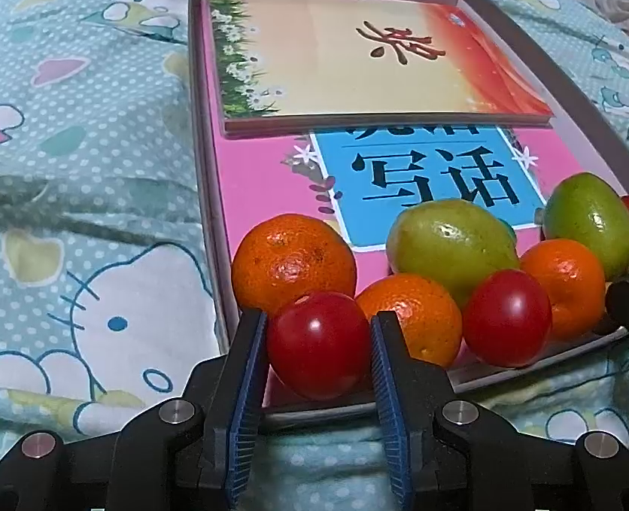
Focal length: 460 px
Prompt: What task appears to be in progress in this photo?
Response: The gripper appears to be picking up or placing a round red item at the edge of a shallow tray.

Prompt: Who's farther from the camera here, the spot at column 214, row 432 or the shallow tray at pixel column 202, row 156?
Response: the shallow tray at pixel column 202, row 156

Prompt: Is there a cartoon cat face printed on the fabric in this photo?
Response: Yes, a cartoon cat face is printed on the fabric.

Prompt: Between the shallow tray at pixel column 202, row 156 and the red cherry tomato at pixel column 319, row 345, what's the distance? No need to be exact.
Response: about 88mm

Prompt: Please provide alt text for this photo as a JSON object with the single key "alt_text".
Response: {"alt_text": "A gripper with blue-lined jaws around a round red item, beside orange and green fruit and books in a shallow tray on patterned fabric."}

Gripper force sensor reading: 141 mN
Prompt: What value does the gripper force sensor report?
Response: The gripper force sensor reports 141 mN.

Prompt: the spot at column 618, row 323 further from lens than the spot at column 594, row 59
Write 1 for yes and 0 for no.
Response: 0

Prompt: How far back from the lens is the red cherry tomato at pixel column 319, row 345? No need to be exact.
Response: about 112mm

